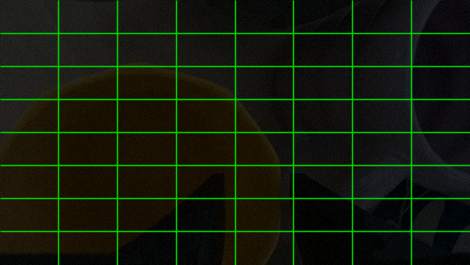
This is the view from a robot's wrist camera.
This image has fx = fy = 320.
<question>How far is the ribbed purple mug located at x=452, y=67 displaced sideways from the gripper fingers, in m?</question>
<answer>Right by 0.096 m.</answer>
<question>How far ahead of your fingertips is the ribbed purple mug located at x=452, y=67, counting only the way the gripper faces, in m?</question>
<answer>0.059 m.</answer>
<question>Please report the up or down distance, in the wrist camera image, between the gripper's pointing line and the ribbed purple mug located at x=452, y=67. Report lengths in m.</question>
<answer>Up by 0.030 m.</answer>
